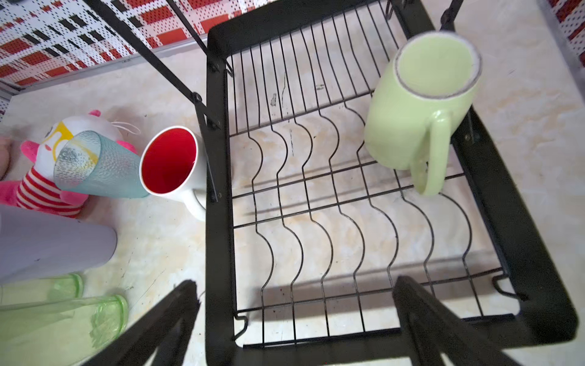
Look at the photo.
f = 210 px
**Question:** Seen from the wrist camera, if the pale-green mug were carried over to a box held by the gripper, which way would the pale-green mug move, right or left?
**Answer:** left

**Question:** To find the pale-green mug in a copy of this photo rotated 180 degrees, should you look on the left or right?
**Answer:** left

